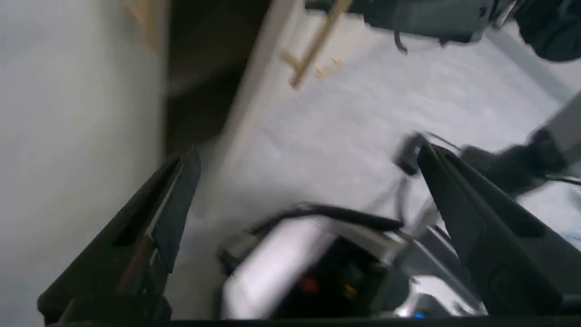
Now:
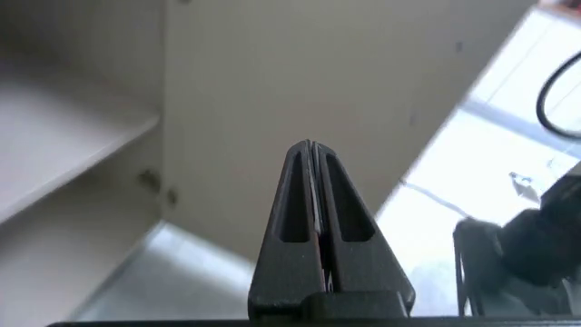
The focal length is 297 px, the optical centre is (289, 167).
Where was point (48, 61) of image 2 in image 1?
out of view
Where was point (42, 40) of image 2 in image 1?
out of view
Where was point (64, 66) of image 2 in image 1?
out of view
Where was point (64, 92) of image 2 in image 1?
out of view
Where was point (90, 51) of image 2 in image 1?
out of view
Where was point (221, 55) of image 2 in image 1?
out of view
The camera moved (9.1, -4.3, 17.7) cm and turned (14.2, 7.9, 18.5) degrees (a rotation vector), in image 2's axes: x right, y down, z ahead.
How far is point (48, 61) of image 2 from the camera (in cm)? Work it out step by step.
Match in image 1: out of view, so can't triangulate
Depth by eye ≈ 50.1 cm
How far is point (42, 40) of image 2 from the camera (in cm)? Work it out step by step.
Match in image 1: out of view, so can't triangulate
Depth by eye ≈ 49.2 cm
